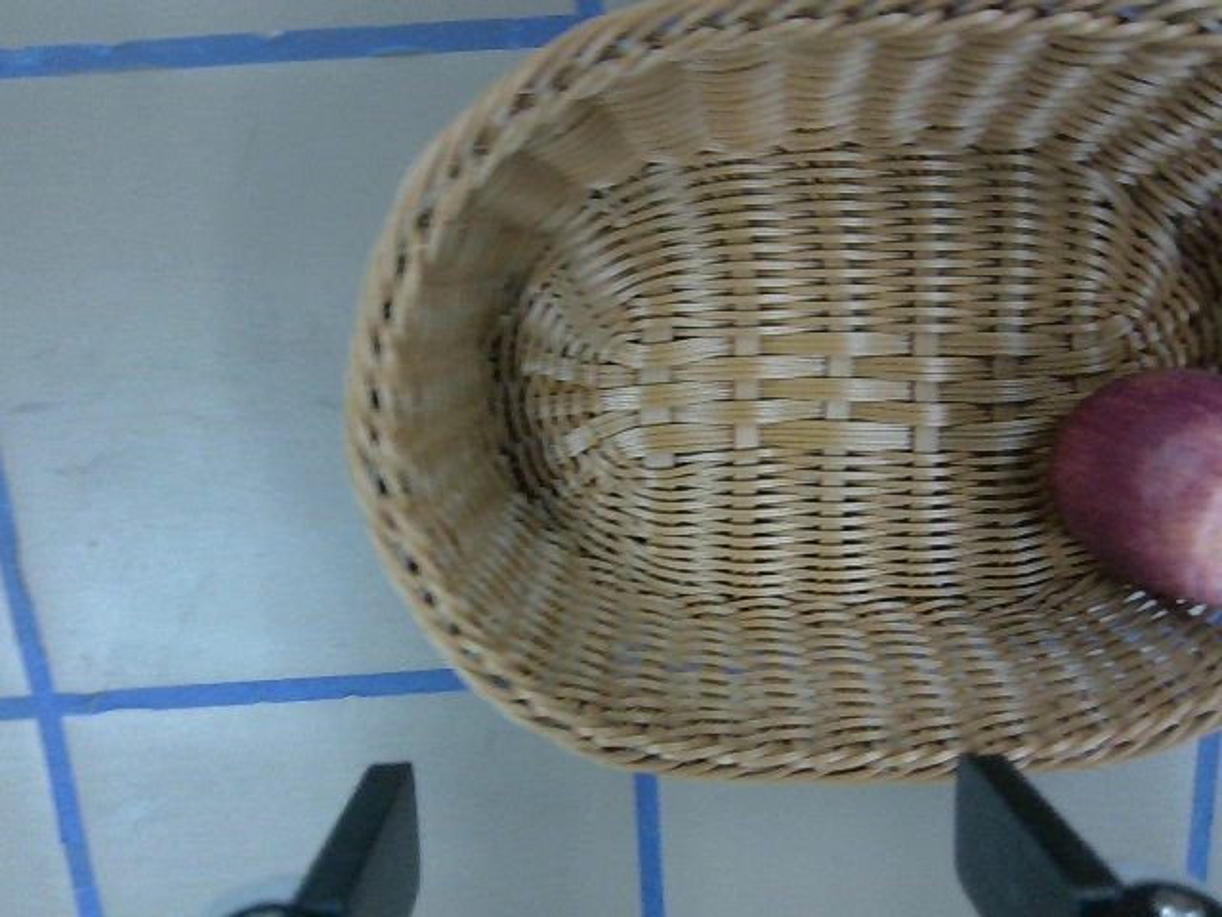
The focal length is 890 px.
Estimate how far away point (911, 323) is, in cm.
32.0
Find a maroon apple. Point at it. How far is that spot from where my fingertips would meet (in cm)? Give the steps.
Where the fingertips would meet: at (680, 778), depth ≈ 16.0 cm
Maroon apple: at (1138, 447), depth ≈ 28.4 cm
Ahead = object depth - fingertip depth = 28.4 - 16.0 = 12.4 cm
Right of the fingertips ≈ 15.6 cm
Down from the fingertips ≈ -6.1 cm
Total distance = √(ahead² + right² + down²) = √(12.4² + 15.6² + (-6.1)²) = 20.8 cm
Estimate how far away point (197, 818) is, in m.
0.364
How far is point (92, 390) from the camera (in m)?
0.326
